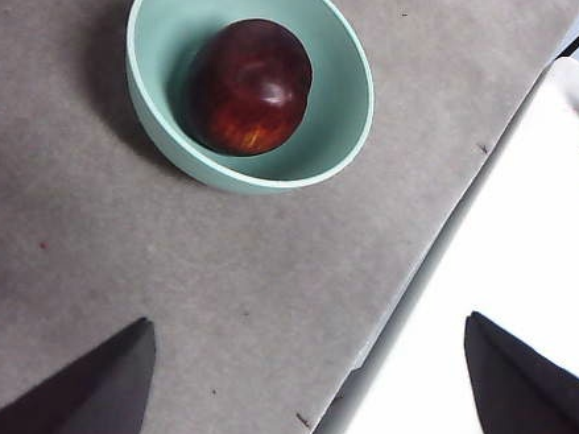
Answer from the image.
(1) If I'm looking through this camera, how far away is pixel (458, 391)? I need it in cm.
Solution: 32.7
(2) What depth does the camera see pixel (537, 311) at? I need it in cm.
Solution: 37.1
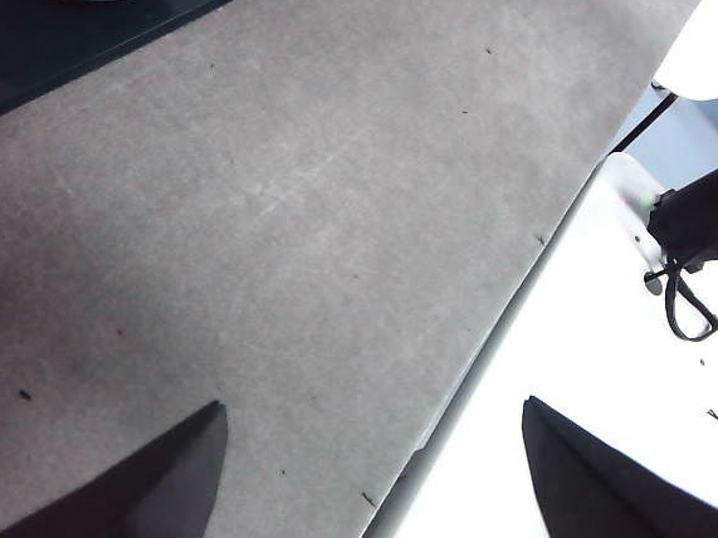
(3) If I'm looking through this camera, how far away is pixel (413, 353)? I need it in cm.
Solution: 32.0
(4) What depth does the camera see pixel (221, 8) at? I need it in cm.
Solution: 34.6
